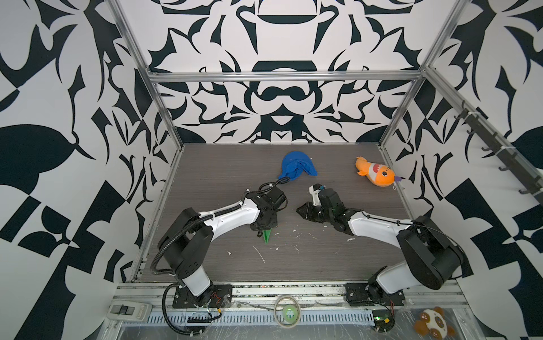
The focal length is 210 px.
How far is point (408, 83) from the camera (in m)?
1.005
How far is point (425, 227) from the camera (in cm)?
47.8
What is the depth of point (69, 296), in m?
0.599
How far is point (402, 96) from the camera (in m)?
1.059
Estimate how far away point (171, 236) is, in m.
0.474
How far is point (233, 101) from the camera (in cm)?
108.3
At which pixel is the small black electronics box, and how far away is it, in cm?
(384, 320), 71.6 cm
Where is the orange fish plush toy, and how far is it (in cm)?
(381, 175), 99.8 cm
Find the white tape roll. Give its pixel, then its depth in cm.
(275, 315), 70.3 cm
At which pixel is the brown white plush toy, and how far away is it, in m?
(432, 322), 0.682 m
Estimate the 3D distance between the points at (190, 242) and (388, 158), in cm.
118.2
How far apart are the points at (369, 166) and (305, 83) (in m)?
0.506
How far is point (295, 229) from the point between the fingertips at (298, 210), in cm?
8.5
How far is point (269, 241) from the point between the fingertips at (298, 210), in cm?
17.2
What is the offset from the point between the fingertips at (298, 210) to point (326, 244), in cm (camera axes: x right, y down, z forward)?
11.2, 13.1, -3.1
